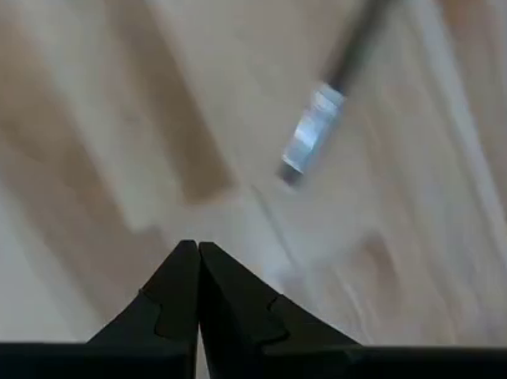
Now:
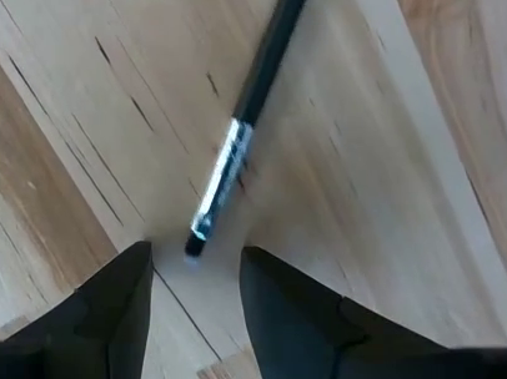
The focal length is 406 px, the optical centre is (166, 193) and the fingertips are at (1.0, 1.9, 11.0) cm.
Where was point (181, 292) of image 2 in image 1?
[277, 214]
